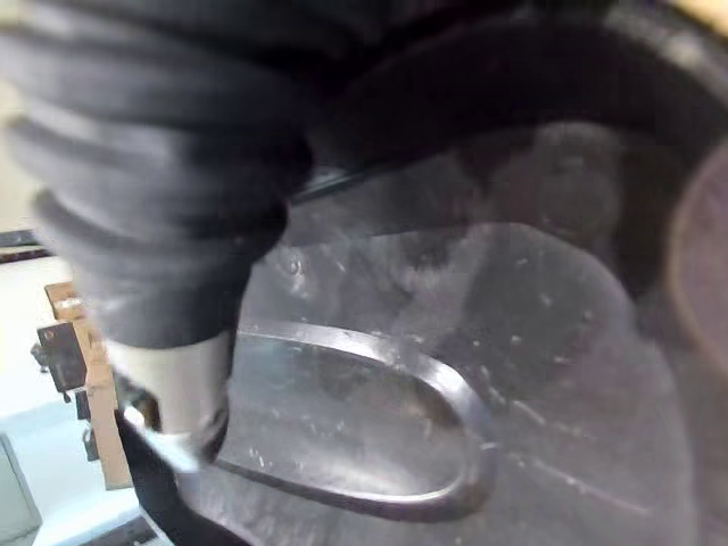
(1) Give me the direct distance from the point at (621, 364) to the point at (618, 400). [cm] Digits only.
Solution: 1.8
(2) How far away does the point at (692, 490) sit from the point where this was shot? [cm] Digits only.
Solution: 15.4
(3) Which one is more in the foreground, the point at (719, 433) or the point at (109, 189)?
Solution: point at (109, 189)
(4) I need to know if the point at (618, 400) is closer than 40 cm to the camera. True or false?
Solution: True
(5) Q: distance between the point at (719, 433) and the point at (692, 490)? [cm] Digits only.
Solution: 2.8
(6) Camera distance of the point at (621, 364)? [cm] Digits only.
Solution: 16.9
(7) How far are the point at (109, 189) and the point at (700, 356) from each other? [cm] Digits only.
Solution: 24.4
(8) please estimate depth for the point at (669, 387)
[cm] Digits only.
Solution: 15.9
